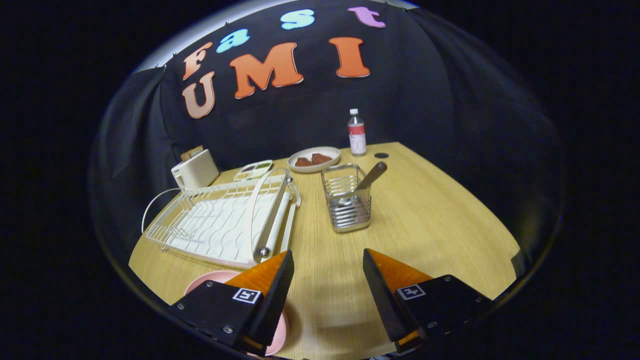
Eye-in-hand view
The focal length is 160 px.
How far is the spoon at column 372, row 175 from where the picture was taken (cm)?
Roughly 18.1 centimetres
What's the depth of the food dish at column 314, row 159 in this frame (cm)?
Roughly 57.0 centimetres
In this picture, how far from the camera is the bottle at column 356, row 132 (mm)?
Roughly 521 millimetres
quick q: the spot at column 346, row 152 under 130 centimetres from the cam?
Yep
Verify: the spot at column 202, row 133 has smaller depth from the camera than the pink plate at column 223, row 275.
Nope
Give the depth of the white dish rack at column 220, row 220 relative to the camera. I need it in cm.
Roughly 33.7 centimetres
